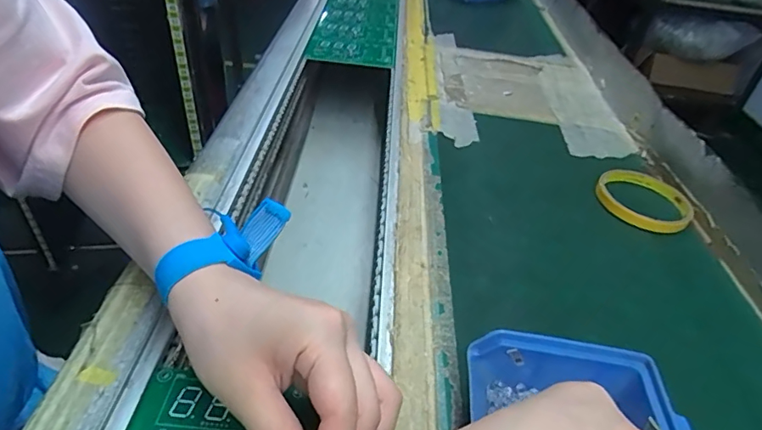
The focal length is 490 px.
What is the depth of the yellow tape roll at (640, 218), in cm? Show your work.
Edge pixels: (597, 180), (691, 221)
Actual size ≈ 9.7 cm
Size in pixels = √((691 − 597)² + (221 − 180)²) = 103 px
Depth = focal length × actual size / size in pixels = 490 × 9.7 / 103 = 46.1 cm
